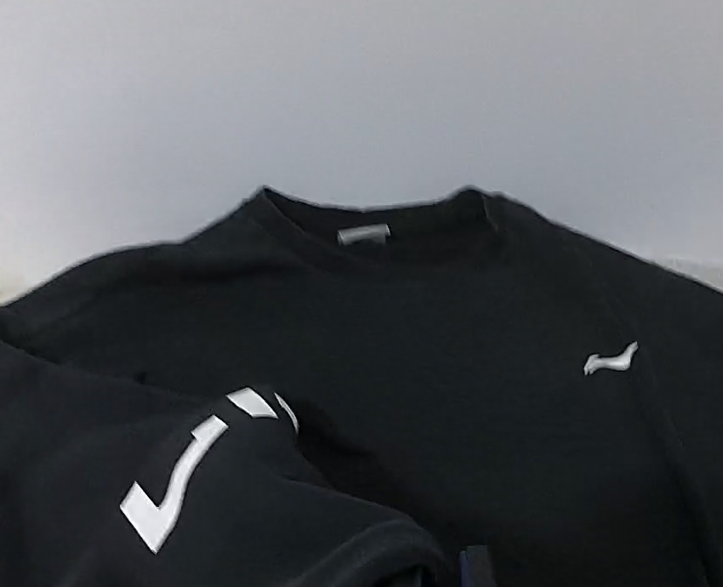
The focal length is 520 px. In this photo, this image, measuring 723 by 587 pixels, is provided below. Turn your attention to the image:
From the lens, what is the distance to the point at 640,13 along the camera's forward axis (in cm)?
30.8

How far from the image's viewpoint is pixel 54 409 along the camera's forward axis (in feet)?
0.753

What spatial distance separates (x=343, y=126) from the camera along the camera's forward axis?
1.278ft

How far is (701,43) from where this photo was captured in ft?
0.998

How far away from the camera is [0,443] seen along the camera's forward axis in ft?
0.696

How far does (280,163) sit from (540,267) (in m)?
0.208

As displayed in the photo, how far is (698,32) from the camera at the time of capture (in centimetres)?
30.0

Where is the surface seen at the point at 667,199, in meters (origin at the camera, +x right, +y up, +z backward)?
(0.257, 0.096, -0.399)

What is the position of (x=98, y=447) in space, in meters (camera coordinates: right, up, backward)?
(-0.119, -0.060, -0.206)

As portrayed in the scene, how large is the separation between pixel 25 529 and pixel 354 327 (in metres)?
0.202

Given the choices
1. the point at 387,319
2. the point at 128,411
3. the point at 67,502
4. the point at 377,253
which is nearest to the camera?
the point at 67,502

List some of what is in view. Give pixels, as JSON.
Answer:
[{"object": "black sweatshirt", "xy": [490, 434]}]

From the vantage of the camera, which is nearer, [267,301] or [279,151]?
[267,301]

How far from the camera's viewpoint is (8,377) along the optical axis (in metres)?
0.246

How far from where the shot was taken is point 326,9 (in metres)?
0.343

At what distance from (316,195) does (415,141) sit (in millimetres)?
87

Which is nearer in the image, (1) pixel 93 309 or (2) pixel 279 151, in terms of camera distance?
(1) pixel 93 309

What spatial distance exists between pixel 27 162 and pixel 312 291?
0.908 feet
